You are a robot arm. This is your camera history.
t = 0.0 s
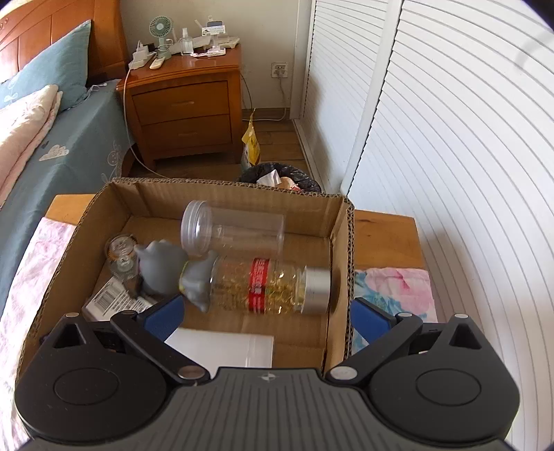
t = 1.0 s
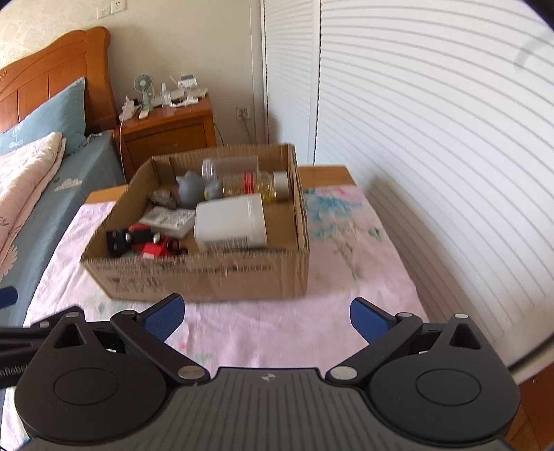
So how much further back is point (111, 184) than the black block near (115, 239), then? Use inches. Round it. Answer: Roughly 26 inches.
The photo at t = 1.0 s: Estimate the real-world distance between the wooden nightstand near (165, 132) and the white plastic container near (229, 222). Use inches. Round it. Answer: Roughly 37 inches.
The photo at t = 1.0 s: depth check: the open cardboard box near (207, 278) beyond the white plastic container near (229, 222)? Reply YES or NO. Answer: NO.
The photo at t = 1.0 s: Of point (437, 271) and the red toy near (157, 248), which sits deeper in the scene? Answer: Point (437, 271).
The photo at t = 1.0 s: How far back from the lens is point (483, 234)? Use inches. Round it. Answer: Roughly 11 inches.
